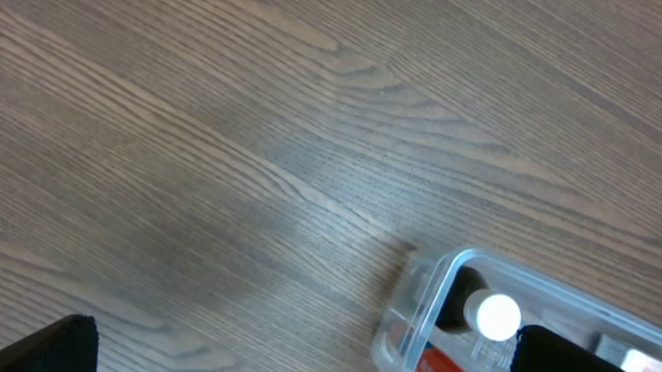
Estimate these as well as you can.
Input: Tell me how far into the scene the spot at pixel x=152, y=312 sits, measured from the camera.
Output: I'd estimate 354 millimetres.
Input: What's the camera's distance to the spot at pixel x=79, y=106?
Output: Maybe 348 millimetres.
Input: For the log: distance between the spot at pixel x=363, y=219 and the spot at pixel x=65, y=288?
Output: Roughly 256 millimetres.
Input: Give me the depth of the spot at pixel x=391, y=237.
Output: 393 millimetres or so.
Input: What's the range from the camera to the spot at pixel x=243, y=327?
Output: It's 367 millimetres away.
Input: For this image, determine the depth of the spot at pixel x=65, y=288.
Output: It's about 342 millimetres away.
Input: From where this photo was taken, how far away is the spot at pixel x=223, y=304?
Output: It's 365 millimetres away.
Input: Give the depth of the spot at pixel x=363, y=219 relative to the camera.
Output: Roughly 389 millimetres from the viewpoint.
